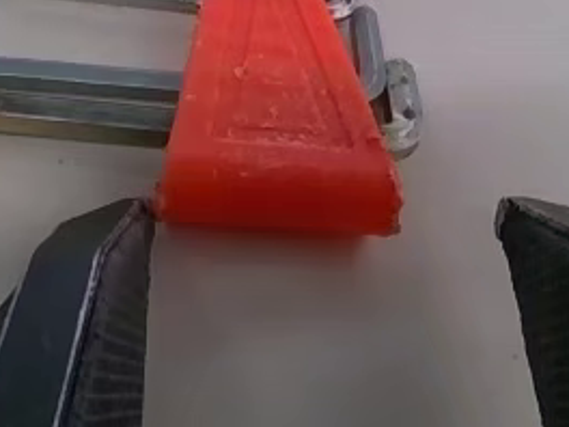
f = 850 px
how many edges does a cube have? a cube has twelve edges.
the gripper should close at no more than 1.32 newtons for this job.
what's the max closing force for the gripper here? the max closing force is 1.32 newtons.
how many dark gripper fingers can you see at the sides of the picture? there are two dark gripper fingers, one on each side.
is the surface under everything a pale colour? yes, the surface is pale.
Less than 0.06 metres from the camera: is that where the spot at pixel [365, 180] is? Nope.
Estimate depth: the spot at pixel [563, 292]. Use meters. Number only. 0.085
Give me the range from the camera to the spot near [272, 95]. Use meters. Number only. 0.108
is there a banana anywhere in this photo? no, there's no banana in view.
